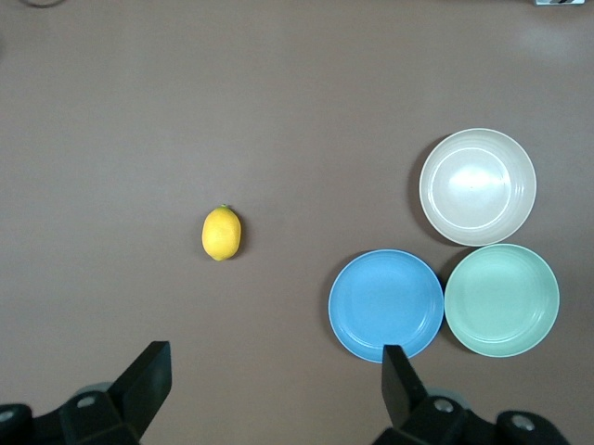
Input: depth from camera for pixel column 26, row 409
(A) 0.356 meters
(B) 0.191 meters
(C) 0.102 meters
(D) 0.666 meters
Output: (C) 0.102 meters
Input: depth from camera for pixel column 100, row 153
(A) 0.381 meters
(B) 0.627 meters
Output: (B) 0.627 meters
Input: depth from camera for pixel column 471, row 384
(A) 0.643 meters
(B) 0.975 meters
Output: (A) 0.643 meters
